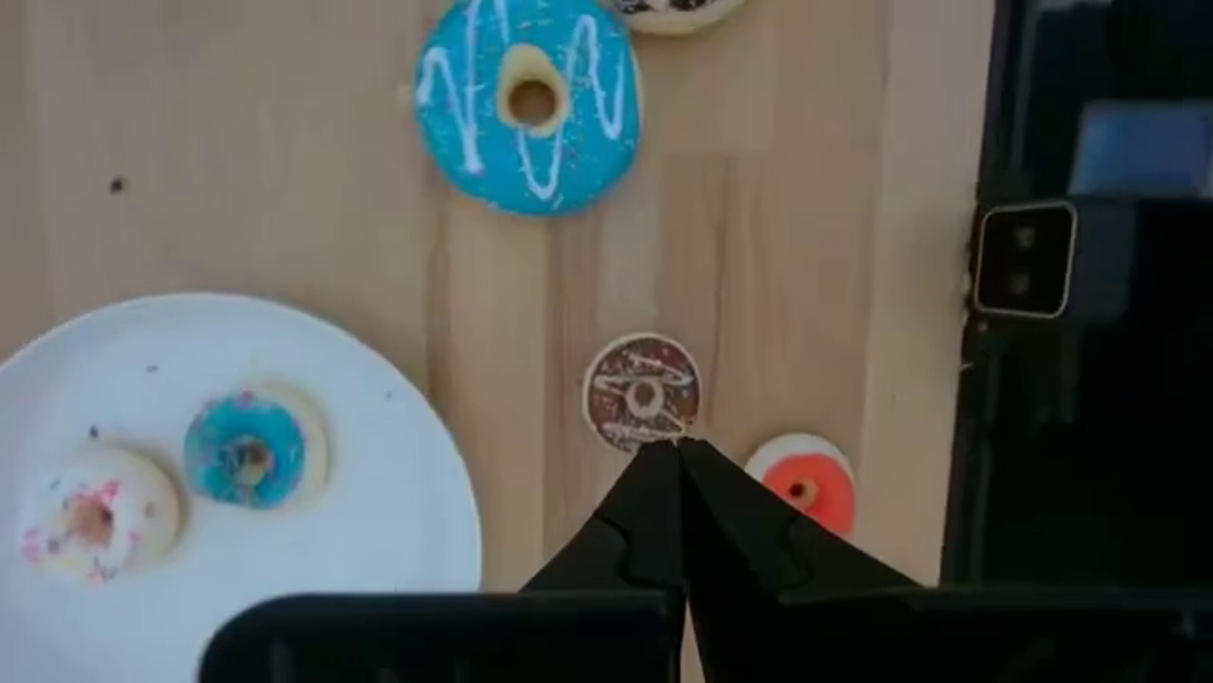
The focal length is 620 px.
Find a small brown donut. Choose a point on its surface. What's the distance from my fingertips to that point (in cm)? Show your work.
Where the fingertips would meet: at (668, 455), depth ~ 11.0 cm
Small brown donut: at (645, 387), depth ~ 24.3 cm
Ahead = object depth - fingertip depth = 24.3 - 11.0 = 13.3 cm
Right of the fingertips ~ 0.3 cm
Down from the fingertips ~ -0.4 cm
Straight-line distance = sqrt(ahead**2 + right**2 + down**2) = sqrt(13.3**2 + 0.3**2 + (-0.4)**2) = 13.3 cm
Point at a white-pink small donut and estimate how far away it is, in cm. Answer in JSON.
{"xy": [86, 520], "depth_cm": 22.5}
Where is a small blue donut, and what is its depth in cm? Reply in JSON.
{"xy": [249, 450], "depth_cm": 22.8}
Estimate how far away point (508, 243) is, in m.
0.247
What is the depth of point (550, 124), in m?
0.221
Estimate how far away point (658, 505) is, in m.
0.077
